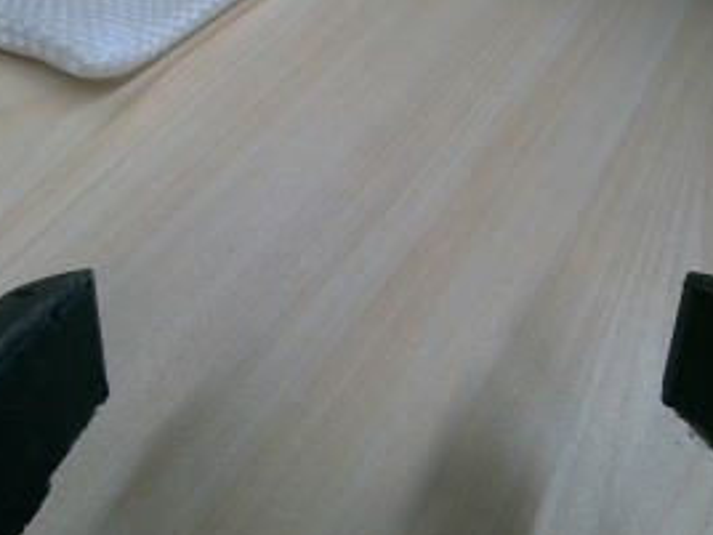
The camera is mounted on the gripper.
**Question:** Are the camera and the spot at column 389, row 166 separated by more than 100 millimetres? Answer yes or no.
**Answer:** Yes.

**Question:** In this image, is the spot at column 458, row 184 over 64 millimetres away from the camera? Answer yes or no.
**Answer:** Yes.

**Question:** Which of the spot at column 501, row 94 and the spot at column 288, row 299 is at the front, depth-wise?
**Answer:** The spot at column 288, row 299.

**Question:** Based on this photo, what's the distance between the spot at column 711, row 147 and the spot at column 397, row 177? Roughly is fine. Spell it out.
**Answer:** Ninety-eight millimetres.

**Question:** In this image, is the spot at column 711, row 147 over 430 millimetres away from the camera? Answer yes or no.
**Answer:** No.

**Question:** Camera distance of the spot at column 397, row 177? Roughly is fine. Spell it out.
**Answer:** One hundred fifty-three millimetres.

